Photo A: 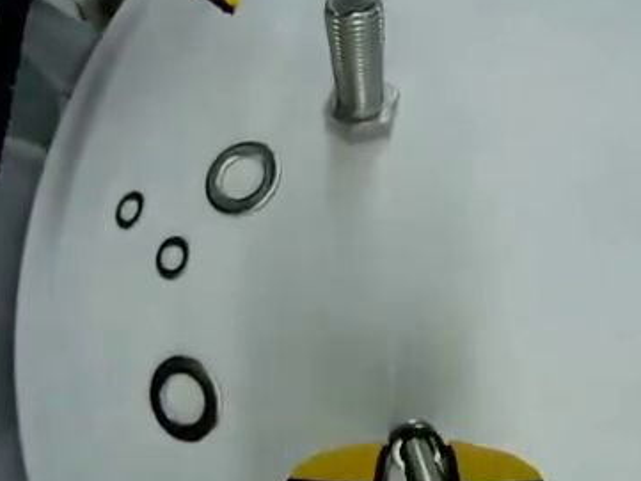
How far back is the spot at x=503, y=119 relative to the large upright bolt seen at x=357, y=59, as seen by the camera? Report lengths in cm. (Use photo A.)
3.3
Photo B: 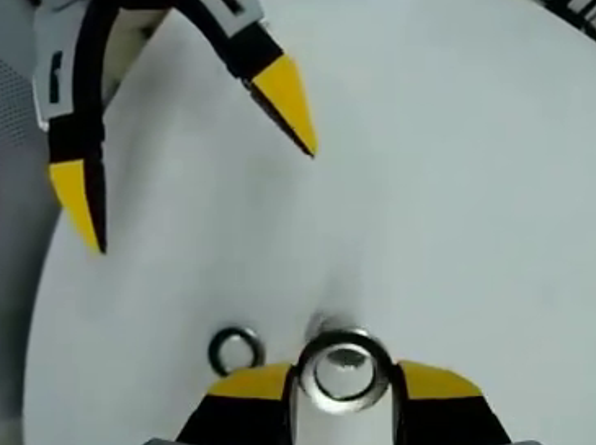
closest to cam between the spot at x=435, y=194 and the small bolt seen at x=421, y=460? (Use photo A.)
small bolt seen at x=421, y=460
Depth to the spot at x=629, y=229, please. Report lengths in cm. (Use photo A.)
12.8
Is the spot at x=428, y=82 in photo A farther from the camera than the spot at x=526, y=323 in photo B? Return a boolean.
False
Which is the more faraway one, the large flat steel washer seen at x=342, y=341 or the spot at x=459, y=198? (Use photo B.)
spot at x=459, y=198
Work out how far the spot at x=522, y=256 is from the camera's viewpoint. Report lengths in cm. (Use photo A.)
13.4
